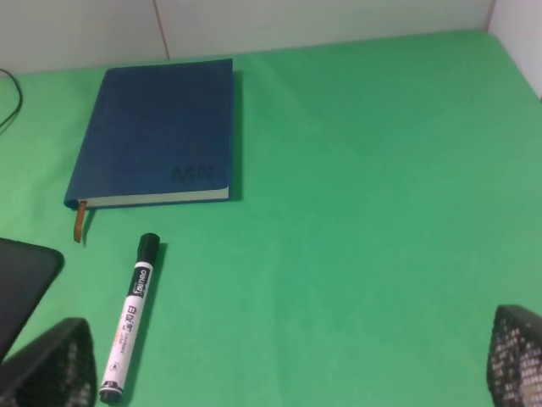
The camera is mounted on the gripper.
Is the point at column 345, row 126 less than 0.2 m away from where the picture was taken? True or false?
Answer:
false
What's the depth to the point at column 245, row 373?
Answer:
Roughly 0.376 m.
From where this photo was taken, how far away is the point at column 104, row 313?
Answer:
About 0.421 m from the camera.
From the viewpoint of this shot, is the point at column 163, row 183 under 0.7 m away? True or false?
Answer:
true
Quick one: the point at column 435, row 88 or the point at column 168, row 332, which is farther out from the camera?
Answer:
The point at column 435, row 88 is more distant.
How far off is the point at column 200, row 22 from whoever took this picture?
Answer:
Approximately 0.649 m.
